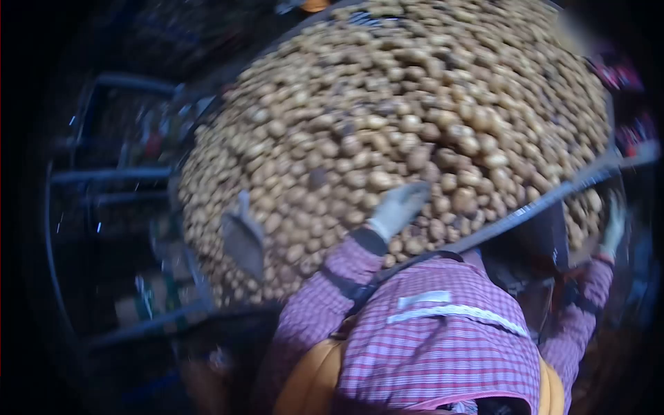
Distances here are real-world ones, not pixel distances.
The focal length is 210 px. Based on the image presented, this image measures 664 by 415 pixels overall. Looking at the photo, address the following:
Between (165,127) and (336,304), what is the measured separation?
2.578 m

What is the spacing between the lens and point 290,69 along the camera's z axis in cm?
54.7

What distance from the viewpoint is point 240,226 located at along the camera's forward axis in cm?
61.8

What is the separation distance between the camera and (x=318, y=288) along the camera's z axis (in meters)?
0.371

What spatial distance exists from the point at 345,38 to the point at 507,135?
0.595 m

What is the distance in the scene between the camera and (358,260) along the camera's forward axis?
14.80 inches

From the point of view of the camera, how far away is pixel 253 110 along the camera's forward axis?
23.75 inches

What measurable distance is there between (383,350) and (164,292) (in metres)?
1.563

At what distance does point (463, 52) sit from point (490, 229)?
1.612 ft

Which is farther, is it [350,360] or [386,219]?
[386,219]

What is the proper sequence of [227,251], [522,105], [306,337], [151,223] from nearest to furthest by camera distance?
[306,337] < [522,105] < [227,251] < [151,223]

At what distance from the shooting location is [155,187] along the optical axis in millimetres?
1740

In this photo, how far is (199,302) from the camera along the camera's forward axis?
43.29 inches

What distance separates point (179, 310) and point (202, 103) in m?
2.098

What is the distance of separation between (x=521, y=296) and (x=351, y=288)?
0.625 m

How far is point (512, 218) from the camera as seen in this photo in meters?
0.416

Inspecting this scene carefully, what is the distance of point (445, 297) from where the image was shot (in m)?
0.225

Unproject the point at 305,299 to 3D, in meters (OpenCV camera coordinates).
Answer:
(-0.071, 0.161, 0.364)

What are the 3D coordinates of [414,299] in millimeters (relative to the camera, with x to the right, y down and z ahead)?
(90, 111, 245)

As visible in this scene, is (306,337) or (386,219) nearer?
(306,337)

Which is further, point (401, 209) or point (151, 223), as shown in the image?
point (151, 223)

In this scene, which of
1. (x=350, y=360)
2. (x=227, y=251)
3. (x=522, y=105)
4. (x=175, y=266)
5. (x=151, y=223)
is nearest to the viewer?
(x=350, y=360)

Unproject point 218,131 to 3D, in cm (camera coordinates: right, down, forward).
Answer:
(-55.5, -36.2, 77.3)
